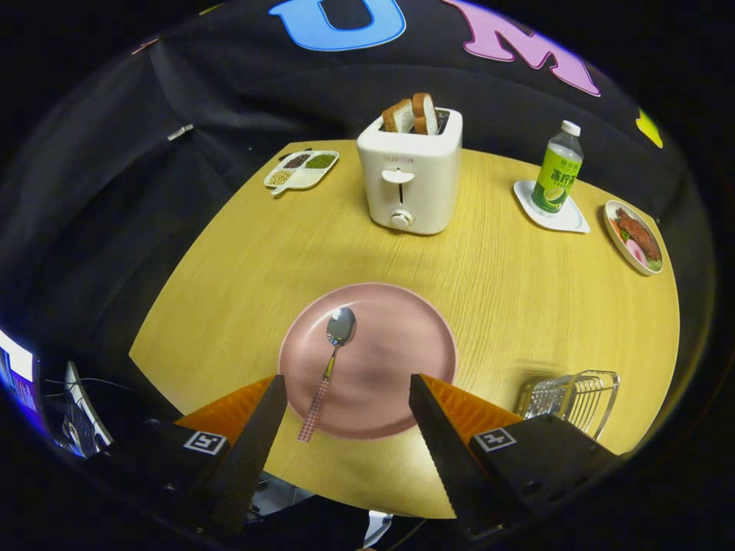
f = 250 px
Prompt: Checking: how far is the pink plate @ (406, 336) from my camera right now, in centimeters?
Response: About 28.0 cm.

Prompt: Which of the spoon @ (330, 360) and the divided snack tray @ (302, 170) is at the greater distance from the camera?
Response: The divided snack tray.

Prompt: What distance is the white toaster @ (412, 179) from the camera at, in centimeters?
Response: About 27.7 cm.

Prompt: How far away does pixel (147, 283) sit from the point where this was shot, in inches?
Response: About 25.3 in.

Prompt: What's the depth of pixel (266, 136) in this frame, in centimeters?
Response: About 70.5 cm.

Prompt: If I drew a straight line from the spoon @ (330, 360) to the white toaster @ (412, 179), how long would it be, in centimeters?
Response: About 26.1 cm.

